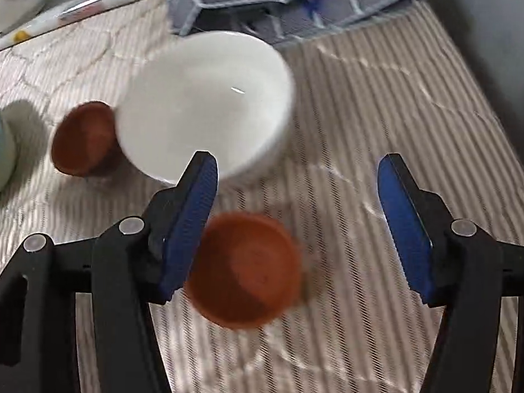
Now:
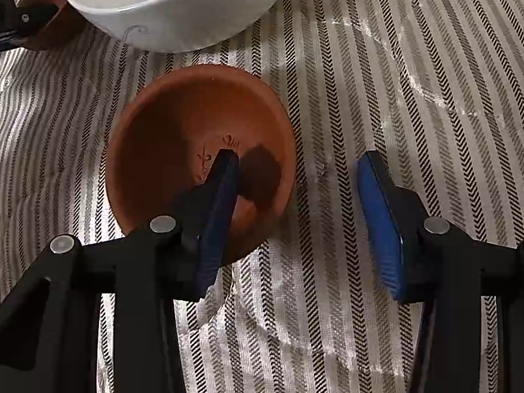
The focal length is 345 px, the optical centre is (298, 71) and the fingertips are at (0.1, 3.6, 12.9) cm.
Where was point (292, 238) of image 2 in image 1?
[301, 310]
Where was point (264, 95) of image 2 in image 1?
[276, 227]
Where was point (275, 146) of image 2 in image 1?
[286, 259]
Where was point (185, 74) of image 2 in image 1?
[220, 219]
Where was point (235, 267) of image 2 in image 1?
[266, 326]
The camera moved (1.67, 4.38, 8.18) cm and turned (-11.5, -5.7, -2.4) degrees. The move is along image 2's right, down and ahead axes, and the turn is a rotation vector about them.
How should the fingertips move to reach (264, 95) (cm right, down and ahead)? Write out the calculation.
Same point in image 1: (276, 227)
Lens distortion: too large to triangulate
Depth by eye ≈ 11.1 cm
Right of the camera = (x − centre x) × depth ÷ focal length = (264 − 298) × 11.1 ÷ 345 = -1.1 cm
Down from the camera = (y − centre y) × depth ÷ focal length = (95 − 71) × 11.1 ÷ 345 = 0.8 cm
From the fingertips = (right, down, depth) − fingertips = (-1.1, 0.8, 11.1) − (0.1, 3.6, 12.9) = (-1.2, -2.8, -1.8) cm
Between the fingers? no
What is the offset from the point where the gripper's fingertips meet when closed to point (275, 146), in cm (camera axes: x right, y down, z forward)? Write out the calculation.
Same point in image 1: (286, 259)
Lens distortion: large, but it has little effect on this depth
With the camera's turn undone = (286, 259) rotated by (11.5, 5.7, 2.4) degrees = (314, 177)
Disparity in x = 314 − 275 = 39 px
Pixels from centre = 314 − 298 = 16 px
Depth = (focal length × move right − pixels from centre × move ahead) ÷ disparity = (345 × 1.67 − 16 × 8.18) ÷ 39 = (576.15 − 130.88) ÷ 39 = 445.27 ÷ 39 = 11.4 cm
Right of the camera = (x − centre x) × depth ÷ focal length = (275 − 298) × 11.4 ÷ 345 = -0.8 cm
Down from the camera = (y − centre y) × depth ÷ focal length = (146 − 71) × 11.4 ÷ 345 = 2.5 cm
From the fingertips = (right, down, depth) − fingertips = (-0.8, 2.5, 11.4) − (0.1, 3.6, 12.9) = (-0.9, -1.1, -1.5) cm
Between the fingers? maybe
